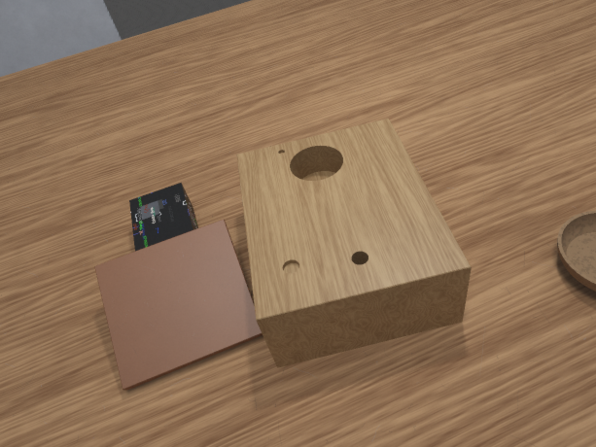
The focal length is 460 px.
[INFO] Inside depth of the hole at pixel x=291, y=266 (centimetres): 0.4
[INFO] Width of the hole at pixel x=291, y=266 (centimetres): 1.2
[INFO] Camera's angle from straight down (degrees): 44
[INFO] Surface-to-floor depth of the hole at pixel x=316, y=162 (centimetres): 2.9
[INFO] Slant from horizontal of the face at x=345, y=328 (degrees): 90
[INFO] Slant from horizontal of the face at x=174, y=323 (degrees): 23
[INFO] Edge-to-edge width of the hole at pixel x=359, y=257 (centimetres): 1.2
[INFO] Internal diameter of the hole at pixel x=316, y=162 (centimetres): 4.5
